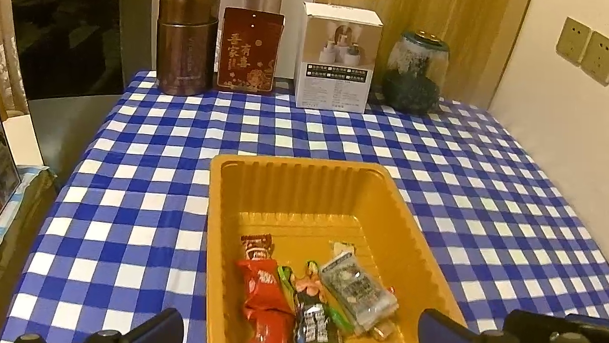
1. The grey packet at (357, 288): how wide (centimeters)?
It measures about 4.2 centimeters.
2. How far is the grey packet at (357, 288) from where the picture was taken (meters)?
Depth: 0.339 meters.
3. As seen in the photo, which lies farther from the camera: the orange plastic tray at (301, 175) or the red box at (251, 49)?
The red box, it's more distant.
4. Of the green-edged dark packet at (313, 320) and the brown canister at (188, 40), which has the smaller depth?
The nearer one is the green-edged dark packet.
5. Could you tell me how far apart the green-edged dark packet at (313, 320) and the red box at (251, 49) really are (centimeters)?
It's about 49.5 centimeters.
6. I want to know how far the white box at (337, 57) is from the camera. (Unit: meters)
Estimated at 0.578 meters.
